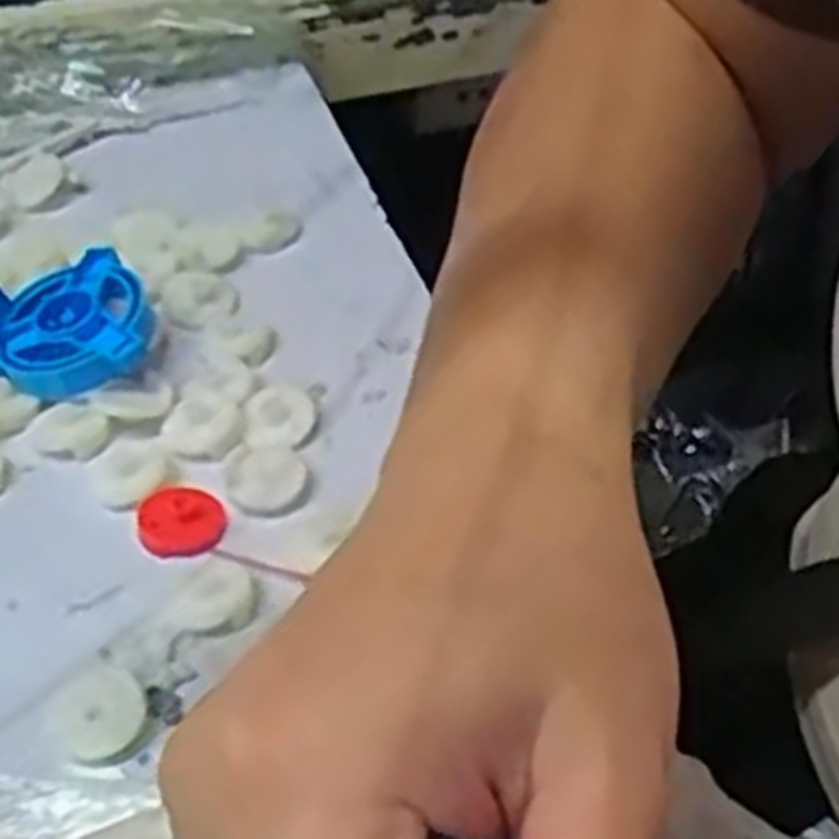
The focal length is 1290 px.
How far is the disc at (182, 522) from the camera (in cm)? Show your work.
Opposite edges: (136, 522), (228, 522)
Physical size ≈ 2.6 cm
Size in the image = 228 - 136 = 92 px
Depth = focal length * physical size / size in the image = 1290 * 2.6 / 92 = 36.5 cm
